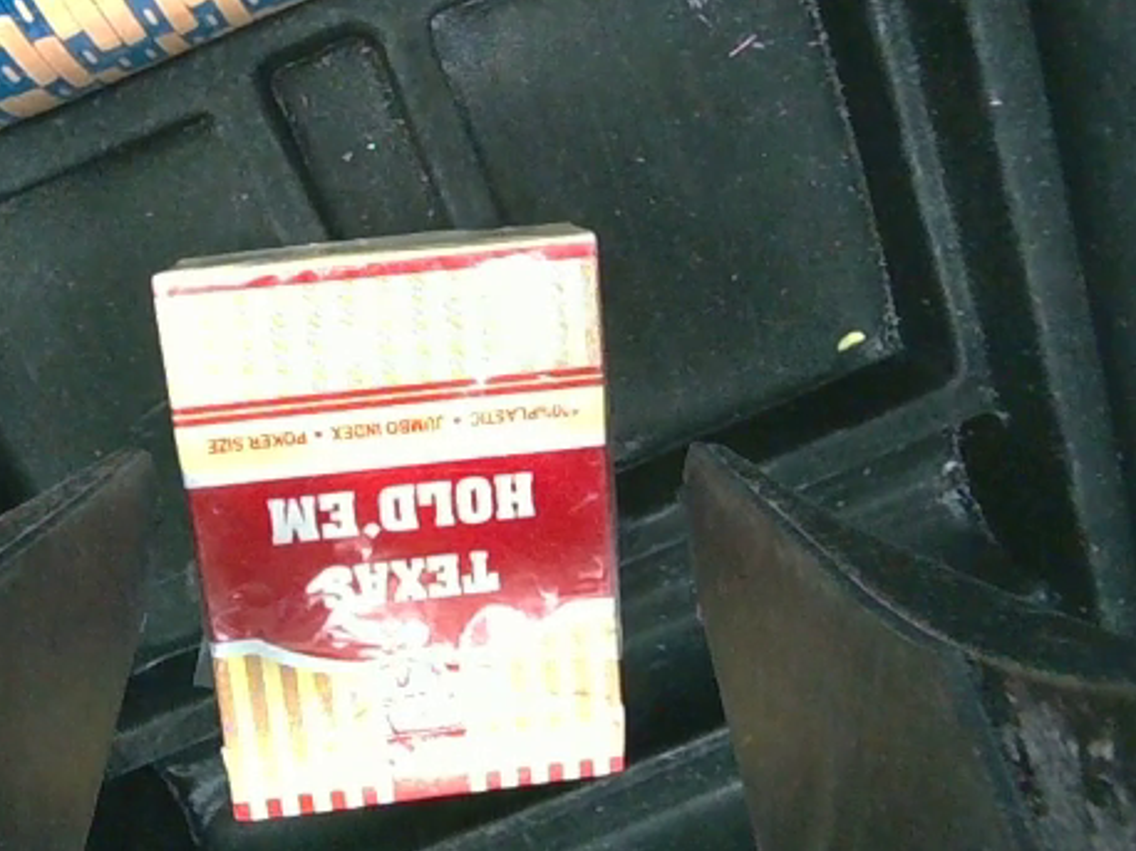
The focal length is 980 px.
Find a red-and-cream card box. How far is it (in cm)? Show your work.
Position in the image: (388, 403)
Opposite edges: (372, 243), (434, 795)
Span in the image = √((434 − 372)² + (795 − 243)²) = 555 px
True span ≈ 9.0 cm
Distance = focal length × true span / span in the image = 980 × 9.0 / 555 = 15.9 cm
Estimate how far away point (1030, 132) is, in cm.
14.6
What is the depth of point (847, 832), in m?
0.087
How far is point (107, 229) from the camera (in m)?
0.166
